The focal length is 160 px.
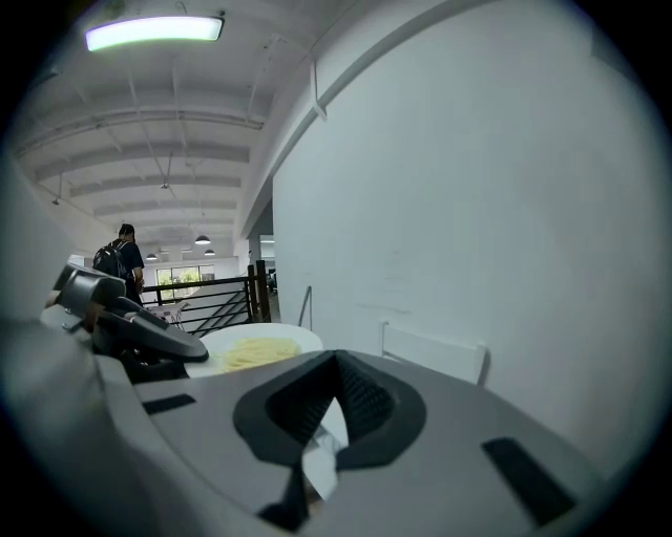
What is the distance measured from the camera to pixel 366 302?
24.73 inches

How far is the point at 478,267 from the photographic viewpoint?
323 millimetres

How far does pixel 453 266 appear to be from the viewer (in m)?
0.38

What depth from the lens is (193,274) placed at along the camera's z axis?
13.300ft

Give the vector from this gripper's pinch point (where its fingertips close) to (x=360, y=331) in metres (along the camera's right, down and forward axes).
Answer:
(0.104, 0.216, 0.559)

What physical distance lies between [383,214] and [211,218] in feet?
18.73

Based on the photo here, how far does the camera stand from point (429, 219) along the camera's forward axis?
413 mm

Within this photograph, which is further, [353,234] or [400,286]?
[353,234]

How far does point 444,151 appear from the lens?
343 mm

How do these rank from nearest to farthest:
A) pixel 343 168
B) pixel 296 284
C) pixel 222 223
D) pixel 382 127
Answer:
pixel 382 127, pixel 343 168, pixel 296 284, pixel 222 223

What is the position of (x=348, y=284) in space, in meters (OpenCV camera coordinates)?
(0.044, 0.064, 0.710)

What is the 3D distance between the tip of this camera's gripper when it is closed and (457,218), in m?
0.45

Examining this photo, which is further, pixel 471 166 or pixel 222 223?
pixel 222 223

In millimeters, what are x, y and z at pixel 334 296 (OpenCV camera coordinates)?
(-20, 130, 794)

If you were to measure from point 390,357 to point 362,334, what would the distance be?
16.7 cm

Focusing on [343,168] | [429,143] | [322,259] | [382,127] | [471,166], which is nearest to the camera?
[471,166]

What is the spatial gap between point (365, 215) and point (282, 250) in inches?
36.36

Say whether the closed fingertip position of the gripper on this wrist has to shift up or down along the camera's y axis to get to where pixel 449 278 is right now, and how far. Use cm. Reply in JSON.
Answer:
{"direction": "up", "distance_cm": 3.2}

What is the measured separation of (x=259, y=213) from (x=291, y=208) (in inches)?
66.49

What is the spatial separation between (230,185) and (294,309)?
3.88 m

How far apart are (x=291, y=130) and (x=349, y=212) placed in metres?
0.98

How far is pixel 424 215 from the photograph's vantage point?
0.42m

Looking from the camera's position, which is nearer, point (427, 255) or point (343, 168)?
point (427, 255)

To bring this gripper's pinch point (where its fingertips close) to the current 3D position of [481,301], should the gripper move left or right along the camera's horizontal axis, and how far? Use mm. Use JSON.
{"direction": "right", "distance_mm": 369}

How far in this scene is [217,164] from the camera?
246.2 centimetres

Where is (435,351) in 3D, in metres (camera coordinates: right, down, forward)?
(0.277, 0.233, 0.385)

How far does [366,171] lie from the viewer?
1.870 ft
